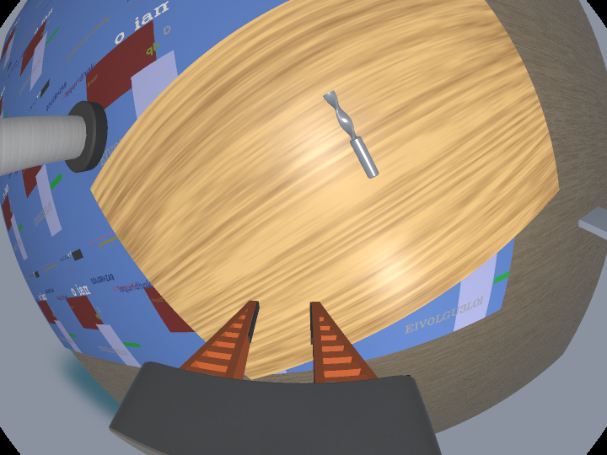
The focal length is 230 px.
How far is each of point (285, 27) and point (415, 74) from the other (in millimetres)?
125

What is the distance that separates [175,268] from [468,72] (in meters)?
0.381

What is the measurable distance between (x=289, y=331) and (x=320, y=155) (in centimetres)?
19.6

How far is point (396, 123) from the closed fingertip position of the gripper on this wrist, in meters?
0.172

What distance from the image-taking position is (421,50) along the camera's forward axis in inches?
5.78

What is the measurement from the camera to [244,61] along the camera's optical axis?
0.519ft

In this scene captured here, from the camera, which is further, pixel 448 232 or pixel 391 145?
pixel 448 232

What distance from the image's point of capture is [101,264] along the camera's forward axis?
0.233 m

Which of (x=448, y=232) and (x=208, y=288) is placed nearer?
(x=448, y=232)

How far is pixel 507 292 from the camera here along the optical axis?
4.090 ft

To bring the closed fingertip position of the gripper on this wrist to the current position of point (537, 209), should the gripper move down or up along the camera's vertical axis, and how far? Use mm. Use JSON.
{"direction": "up", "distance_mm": 63}

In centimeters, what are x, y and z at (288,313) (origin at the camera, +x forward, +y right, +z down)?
(23.7, -1.6, 9.6)

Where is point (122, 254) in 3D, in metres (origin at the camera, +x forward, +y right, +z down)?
(0.225, -0.233, 0.034)

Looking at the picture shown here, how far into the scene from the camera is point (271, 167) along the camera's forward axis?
189 millimetres

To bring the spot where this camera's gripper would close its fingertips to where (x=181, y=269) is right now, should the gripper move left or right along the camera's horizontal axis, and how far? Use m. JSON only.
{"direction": "left", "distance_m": 0.127}

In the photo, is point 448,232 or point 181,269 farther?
point 181,269

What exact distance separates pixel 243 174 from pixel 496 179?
268 mm

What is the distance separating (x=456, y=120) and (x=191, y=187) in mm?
265

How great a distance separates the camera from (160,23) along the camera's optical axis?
0.138 meters

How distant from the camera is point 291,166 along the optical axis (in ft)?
0.618

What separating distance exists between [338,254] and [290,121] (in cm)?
12.9

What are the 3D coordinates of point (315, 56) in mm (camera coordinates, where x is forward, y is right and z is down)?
(156, 11, -148)

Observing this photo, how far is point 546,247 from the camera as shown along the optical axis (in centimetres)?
111.7

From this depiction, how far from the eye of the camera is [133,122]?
0.575 feet

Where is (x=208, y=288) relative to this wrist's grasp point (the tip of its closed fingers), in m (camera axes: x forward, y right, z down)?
(0.125, -0.096, 0.030)
